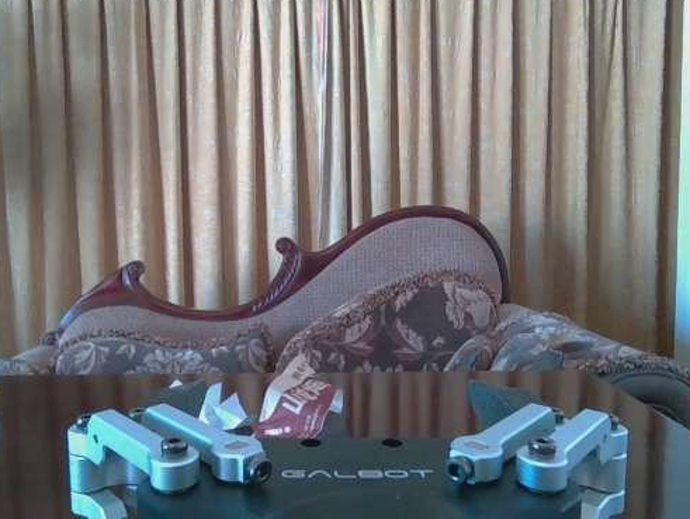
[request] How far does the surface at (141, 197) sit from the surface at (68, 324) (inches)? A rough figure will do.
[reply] Looks like 30 in.
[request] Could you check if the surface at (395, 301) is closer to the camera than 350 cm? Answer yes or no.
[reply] yes
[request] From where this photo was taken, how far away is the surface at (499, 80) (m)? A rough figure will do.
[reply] I'd estimate 2.56 m.
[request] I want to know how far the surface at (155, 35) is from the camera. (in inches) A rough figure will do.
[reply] Roughly 96 in from the viewpoint.
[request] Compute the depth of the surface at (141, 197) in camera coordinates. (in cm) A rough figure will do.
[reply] It's 249 cm away.
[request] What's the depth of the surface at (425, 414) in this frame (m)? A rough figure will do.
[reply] Roughly 0.67 m.
